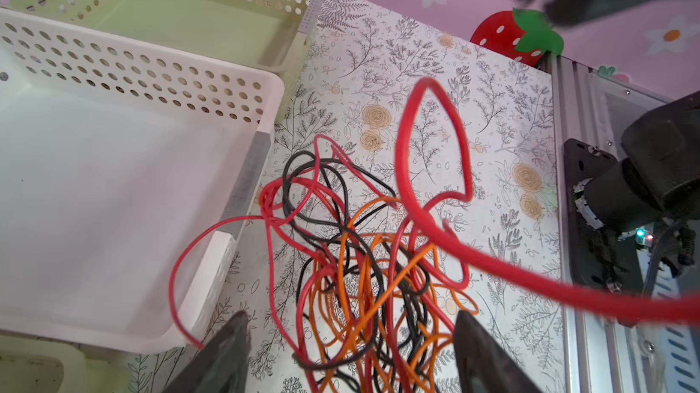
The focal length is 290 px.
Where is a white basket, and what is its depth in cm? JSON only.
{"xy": [113, 134], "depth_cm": 29.5}
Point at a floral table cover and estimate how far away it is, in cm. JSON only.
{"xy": [372, 51], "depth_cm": 44.6}
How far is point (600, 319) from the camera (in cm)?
28.2
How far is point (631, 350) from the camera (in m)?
0.269
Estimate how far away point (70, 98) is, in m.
0.308
